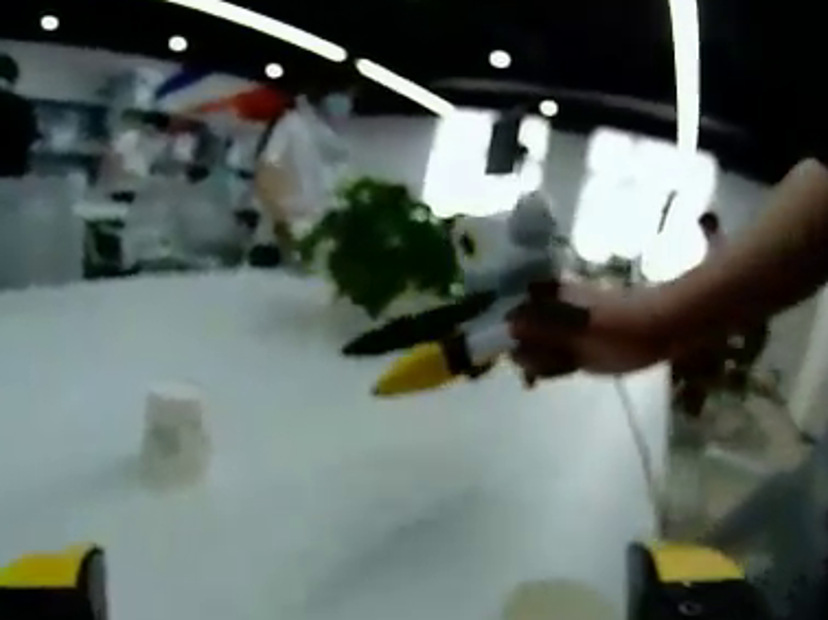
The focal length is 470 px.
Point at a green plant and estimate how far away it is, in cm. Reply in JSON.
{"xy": [386, 246], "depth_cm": 79.2}
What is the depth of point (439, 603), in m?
0.311
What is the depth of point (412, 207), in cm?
85.8
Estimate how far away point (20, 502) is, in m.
0.308
